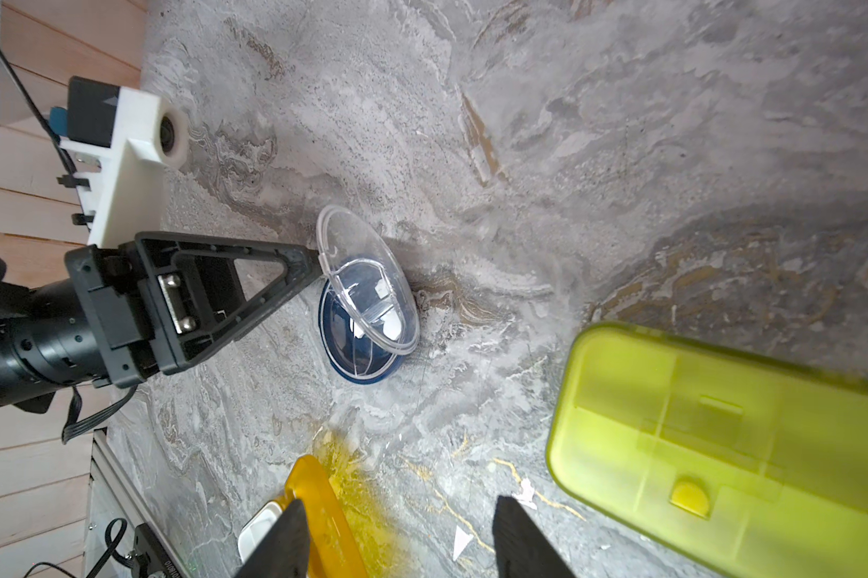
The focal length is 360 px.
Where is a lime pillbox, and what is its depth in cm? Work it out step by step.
Pixel: (745, 471)
Endpoints: (720, 572), (774, 361)
Size in the image = sqrt((774 - 720)^2 + (572 - 361)^2) = 218 px
Actual size: about 6.8 cm
Depth = focal length * actual size / size in the image = 360 * 6.8 / 218 = 11.2 cm
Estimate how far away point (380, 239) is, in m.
0.23
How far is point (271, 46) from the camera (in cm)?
30.1
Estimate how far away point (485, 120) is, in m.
0.19
